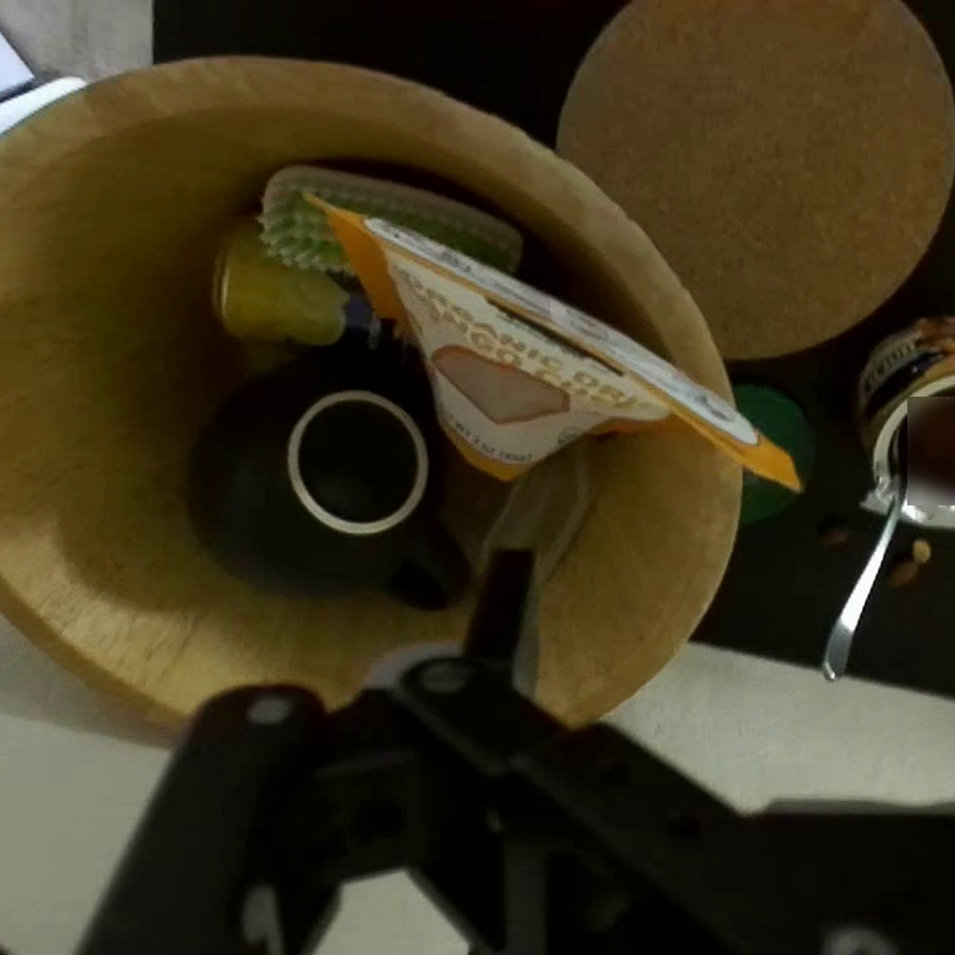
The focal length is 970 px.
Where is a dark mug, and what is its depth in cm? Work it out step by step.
Location: (313, 475)
Edge pixels: (193, 521), (437, 466)
Size in the image = √((437 - 193)² + (521 - 466)²) = 250 px
Physical size ≈ 10.8 cm
Depth = focal length · physical size / size in the image = 970 · 10.8 / 250 = 41.9 cm
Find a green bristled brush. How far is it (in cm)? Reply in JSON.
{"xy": [307, 236], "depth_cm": 39.5}
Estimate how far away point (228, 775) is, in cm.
9.6
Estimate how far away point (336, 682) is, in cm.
46.1
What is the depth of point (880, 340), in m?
0.495
